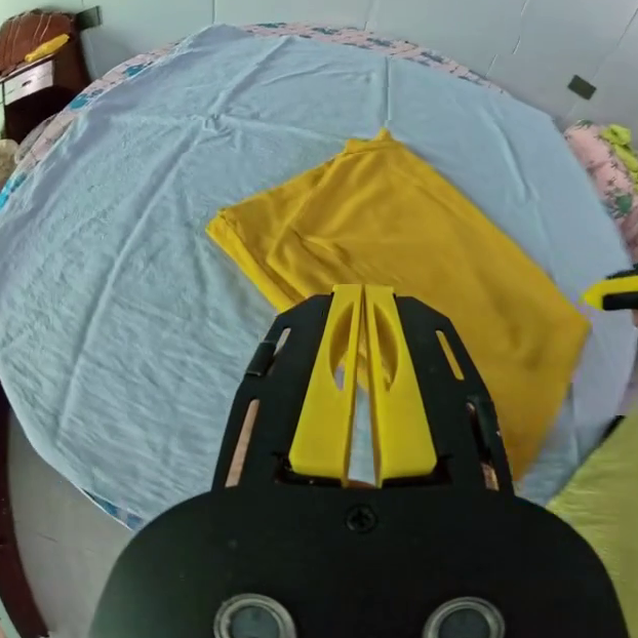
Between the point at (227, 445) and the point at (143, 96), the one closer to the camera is the point at (227, 445).
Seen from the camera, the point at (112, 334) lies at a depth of 249 mm.
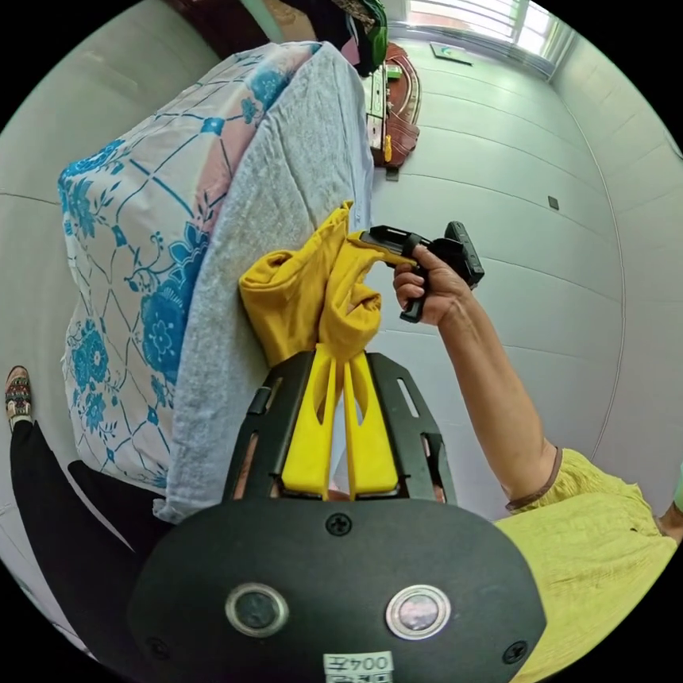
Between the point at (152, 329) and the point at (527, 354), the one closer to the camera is the point at (152, 329).
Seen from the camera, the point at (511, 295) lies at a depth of 1277 mm.
